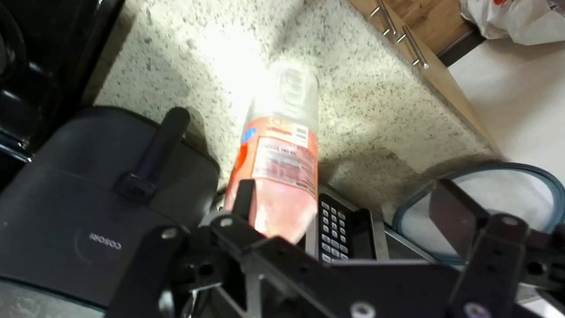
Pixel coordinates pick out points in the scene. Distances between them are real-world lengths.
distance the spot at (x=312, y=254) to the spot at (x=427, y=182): 28.0 centimetres
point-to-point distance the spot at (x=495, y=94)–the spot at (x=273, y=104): 94.8 centimetres
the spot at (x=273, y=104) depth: 34.7 centimetres
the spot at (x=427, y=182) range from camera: 59.6 centimetres
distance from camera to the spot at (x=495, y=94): 100.6 centimetres
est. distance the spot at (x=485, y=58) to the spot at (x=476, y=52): 7.7 centimetres
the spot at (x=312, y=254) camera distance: 45.6 centimetres
